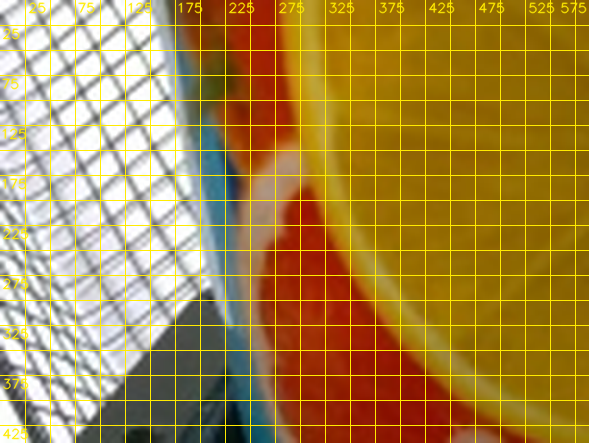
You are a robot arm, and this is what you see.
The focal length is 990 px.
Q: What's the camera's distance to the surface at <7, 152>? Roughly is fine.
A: Close to 15 inches.
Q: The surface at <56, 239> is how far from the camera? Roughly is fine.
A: The surface at <56, 239> sits about 14 inches away.
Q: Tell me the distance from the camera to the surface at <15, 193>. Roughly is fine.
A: That's 15 inches.
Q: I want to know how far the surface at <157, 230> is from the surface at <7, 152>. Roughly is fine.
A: I get 3 inches.
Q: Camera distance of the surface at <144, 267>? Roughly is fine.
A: 14 inches.
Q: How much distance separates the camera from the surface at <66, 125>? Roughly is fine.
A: Close to 15 inches.
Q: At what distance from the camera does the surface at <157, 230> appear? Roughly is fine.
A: The depth is 14 inches.
